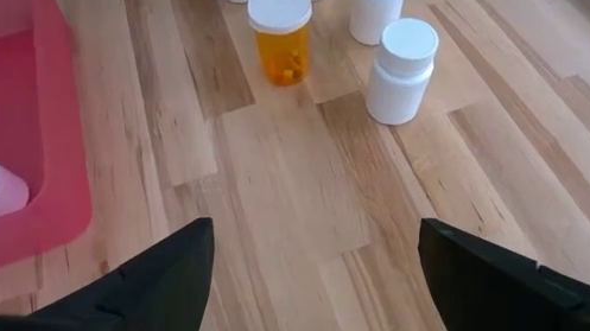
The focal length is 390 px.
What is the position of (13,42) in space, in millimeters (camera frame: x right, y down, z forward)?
(-269, -118, 357)

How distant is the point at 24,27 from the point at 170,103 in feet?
0.61

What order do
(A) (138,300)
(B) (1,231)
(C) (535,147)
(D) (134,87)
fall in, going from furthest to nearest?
(D) (134,87) → (C) (535,147) → (B) (1,231) → (A) (138,300)

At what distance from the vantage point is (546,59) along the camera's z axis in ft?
1.04

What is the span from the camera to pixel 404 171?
0.906 feet

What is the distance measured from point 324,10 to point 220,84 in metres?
0.12

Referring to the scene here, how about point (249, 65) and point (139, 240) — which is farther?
point (249, 65)

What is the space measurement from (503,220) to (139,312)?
255 mm

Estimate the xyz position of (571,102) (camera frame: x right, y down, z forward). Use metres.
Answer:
(0.211, -0.048, 0.296)

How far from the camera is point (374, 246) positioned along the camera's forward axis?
0.25 metres

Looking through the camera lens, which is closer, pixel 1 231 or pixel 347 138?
pixel 1 231

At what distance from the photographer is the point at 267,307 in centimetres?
23.6

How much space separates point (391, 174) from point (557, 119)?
13.5cm

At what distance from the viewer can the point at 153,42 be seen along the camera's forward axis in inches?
13.75

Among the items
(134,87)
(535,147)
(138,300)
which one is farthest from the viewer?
(134,87)

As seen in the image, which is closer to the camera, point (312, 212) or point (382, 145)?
point (312, 212)

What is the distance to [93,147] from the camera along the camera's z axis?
29.9 centimetres

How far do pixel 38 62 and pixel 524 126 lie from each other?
351 millimetres

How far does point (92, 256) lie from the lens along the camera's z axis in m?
0.26

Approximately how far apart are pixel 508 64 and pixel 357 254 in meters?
0.20

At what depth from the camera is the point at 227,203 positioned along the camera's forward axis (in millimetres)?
271

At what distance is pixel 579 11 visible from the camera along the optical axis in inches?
13.39

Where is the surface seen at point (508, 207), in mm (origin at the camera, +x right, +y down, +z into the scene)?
(143, 28, 260)
